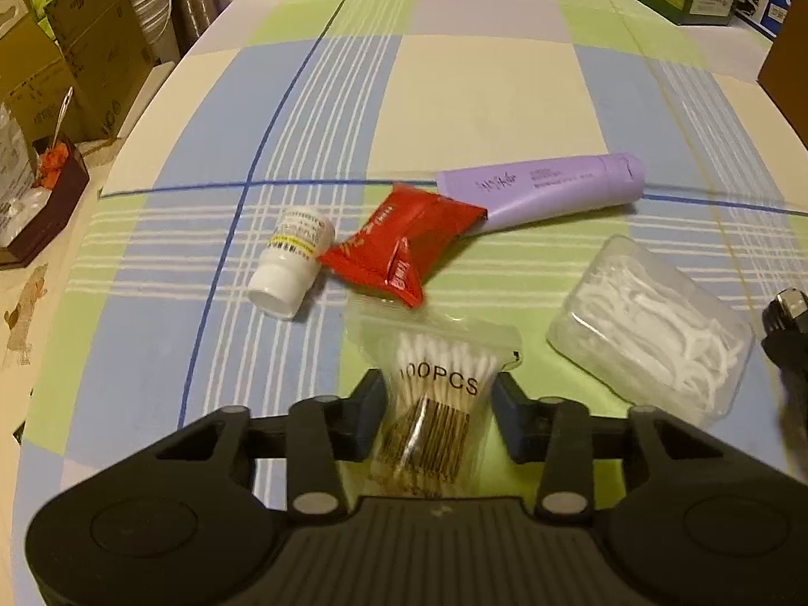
If the small bottle at (293, 259) tows the tube behind it, which way is the pair heading in the image, right or left? Format: JSON
=> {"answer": "left"}
Suppose a camera move to centre the tube is too small. Which side of centre will the tube still be on, right or left? Format: JSON
=> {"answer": "right"}
